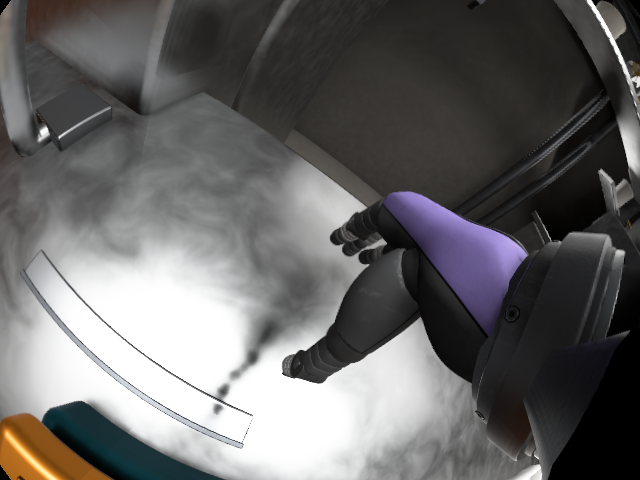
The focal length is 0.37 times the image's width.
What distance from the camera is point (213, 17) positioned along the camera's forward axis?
0.170 m

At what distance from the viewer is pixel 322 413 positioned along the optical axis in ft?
0.550

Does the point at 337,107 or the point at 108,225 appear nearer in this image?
the point at 108,225

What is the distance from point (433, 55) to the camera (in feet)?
3.800

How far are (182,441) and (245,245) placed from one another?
7.00 inches

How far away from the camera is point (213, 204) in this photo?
0.213m

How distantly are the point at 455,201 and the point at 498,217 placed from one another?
43.6 centimetres

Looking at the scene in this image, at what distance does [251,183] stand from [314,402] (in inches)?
9.09

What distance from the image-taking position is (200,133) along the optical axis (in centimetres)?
24.5

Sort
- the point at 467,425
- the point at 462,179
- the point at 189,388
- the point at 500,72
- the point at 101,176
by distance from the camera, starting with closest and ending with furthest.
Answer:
the point at 189,388 < the point at 101,176 < the point at 467,425 < the point at 500,72 < the point at 462,179

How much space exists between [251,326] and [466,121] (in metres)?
1.956

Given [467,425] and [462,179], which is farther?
[462,179]

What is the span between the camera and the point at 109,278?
0.129m

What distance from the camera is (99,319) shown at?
108 mm

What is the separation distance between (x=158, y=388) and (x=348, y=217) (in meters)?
0.283

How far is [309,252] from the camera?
0.249 m

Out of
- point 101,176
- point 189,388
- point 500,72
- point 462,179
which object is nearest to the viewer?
point 189,388

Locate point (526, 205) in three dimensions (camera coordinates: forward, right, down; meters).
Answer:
(1.607, 1.948, -0.325)

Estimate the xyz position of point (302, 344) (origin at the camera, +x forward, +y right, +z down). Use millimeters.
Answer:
(194, -15, 92)

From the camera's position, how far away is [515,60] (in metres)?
0.901

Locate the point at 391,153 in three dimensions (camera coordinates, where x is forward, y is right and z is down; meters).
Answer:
(1.824, 0.599, -0.724)

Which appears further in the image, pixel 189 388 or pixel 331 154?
pixel 331 154
